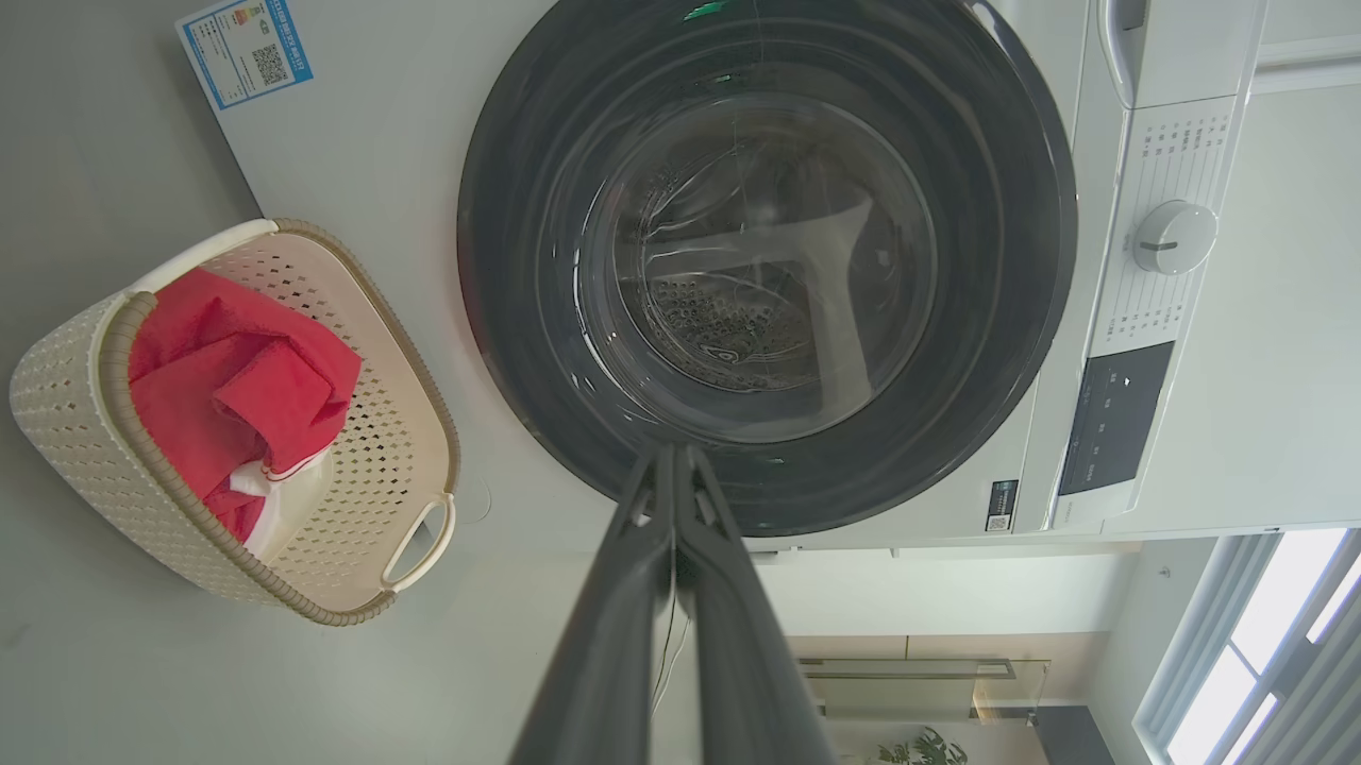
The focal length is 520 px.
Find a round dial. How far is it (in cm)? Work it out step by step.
Pixel: (1174, 235)
Opposite edges: (1166, 274), (1182, 199)
Size in pixels = √((1182 − 1166)² + (274 − 199)²) = 77 px
True size ≈ 5.1 cm
Depth = focal length × true size ÷ size in pixels = 520 × 5.1 ÷ 77 = 34.4 cm
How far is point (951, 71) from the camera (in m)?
0.327
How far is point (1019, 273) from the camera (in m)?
0.360
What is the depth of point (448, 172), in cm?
40.3
